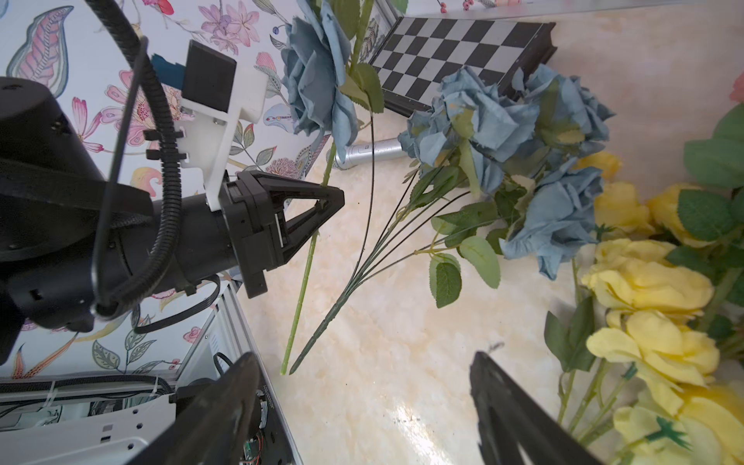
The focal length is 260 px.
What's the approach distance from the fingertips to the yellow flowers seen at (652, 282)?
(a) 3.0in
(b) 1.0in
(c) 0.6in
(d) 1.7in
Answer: (a)
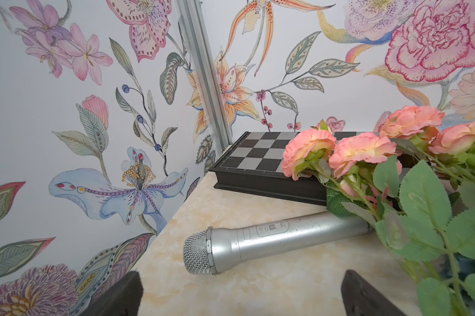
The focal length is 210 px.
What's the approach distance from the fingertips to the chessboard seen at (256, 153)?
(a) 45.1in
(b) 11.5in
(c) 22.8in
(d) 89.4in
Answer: (b)
